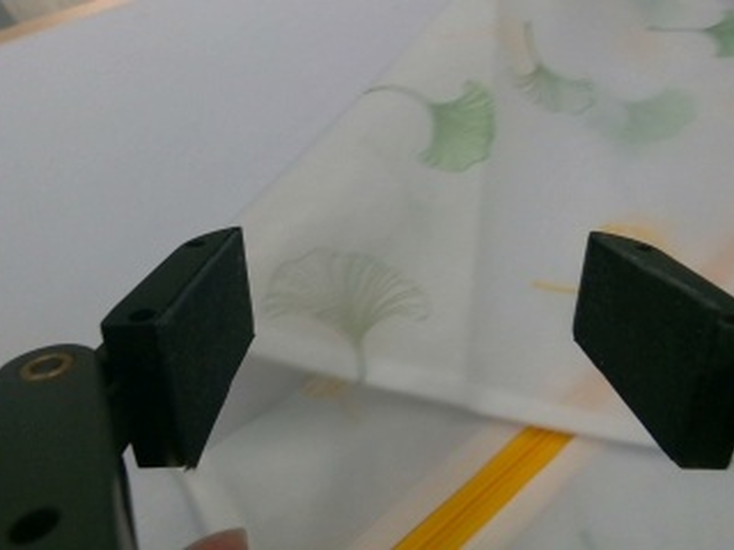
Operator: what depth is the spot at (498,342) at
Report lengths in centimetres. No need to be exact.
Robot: 18 cm, roughly.
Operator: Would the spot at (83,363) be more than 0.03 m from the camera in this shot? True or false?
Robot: True
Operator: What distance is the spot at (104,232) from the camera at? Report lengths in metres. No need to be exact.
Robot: Looks like 0.23 m.
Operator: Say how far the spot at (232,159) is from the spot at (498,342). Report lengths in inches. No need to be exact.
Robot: About 6 in.
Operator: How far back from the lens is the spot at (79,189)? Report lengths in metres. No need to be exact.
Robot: Close to 0.25 m.
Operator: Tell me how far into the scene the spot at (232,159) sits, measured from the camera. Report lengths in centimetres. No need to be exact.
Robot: It's roughly 26 cm from the lens.
